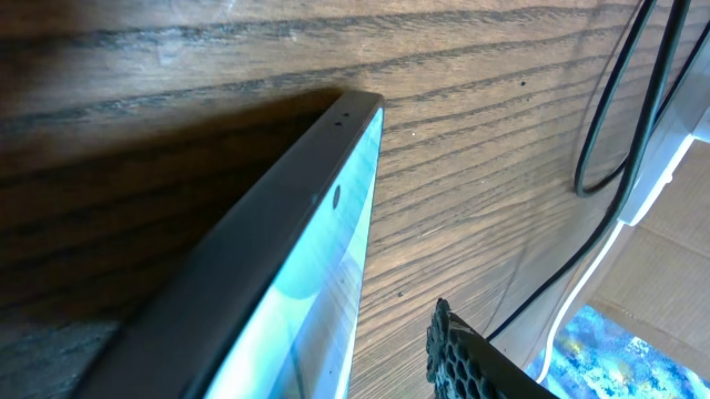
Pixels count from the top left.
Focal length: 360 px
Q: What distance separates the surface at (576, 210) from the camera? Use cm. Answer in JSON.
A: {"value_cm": 27.9}
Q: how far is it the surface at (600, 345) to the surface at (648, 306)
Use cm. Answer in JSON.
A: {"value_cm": 15.2}
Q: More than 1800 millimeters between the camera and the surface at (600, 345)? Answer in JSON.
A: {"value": false}
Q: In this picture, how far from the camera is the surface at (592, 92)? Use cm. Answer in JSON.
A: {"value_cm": 18.0}
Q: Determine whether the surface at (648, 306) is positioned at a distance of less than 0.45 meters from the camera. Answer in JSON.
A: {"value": false}
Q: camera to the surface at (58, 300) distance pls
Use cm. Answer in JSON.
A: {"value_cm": 6.0}
